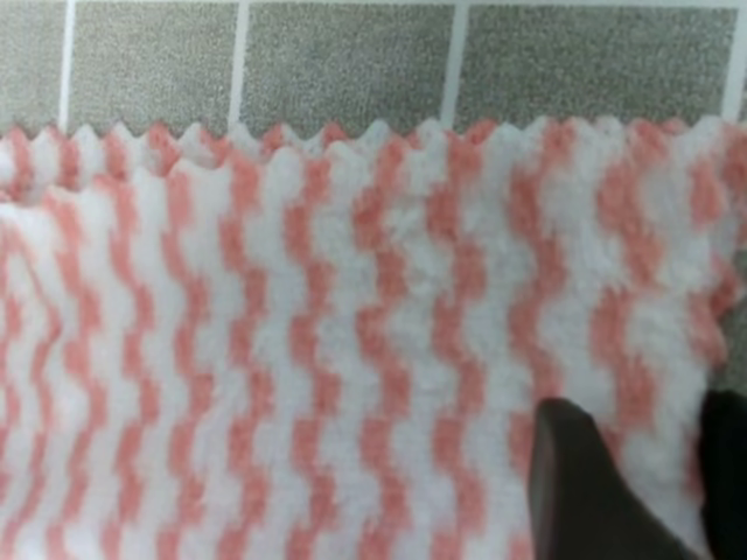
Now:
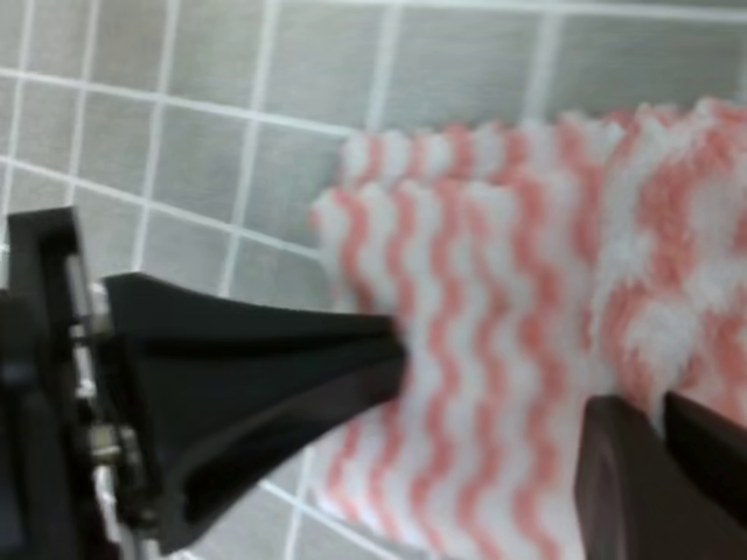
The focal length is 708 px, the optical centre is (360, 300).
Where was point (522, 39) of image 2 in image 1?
[44, 31]
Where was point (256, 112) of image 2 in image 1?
out of view
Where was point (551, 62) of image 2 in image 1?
[72, 54]
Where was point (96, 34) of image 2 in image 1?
out of view
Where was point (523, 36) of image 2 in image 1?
[45, 28]
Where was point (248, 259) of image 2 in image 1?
out of view
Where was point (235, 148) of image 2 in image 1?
out of view
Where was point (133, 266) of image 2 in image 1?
out of view
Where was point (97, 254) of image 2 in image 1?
out of view
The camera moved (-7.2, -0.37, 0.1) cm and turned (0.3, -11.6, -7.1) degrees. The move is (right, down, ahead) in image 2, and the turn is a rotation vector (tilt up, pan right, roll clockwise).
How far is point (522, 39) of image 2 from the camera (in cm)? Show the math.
Match in image 1: (44, 31)
Lens distortion: small
Without the rotation = (44, 31) rotated by (-0.3, 11.6, 7.1) degrees = (236, 25)
Disparity in x = 236 - 522 = -286 px
Pixels from centre = 236 - 360 = -124 px
Depth = (focal length * move right - pixels from centre * move ahead) / disparity = (708 * (-7.2) - (-124) * 0.1) / (-286) = (-5097.6 - (-12.4)) / (-286) = -5085.2 / (-286) = 17.8 cm
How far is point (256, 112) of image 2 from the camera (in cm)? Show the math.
Match in image 1: out of view, so can't triangulate
Depth by eye ~ 23.3 cm
